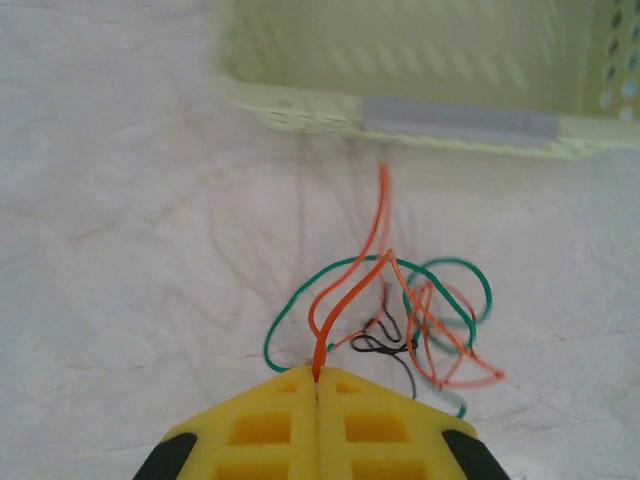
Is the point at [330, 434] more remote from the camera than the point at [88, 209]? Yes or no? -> No
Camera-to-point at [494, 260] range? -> I'd estimate 238 mm.
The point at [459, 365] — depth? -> Its depth is about 237 mm.
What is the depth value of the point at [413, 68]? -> Its depth is about 239 mm.
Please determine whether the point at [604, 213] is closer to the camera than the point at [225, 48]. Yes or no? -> No
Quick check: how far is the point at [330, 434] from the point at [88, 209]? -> About 242 mm, straight-line.
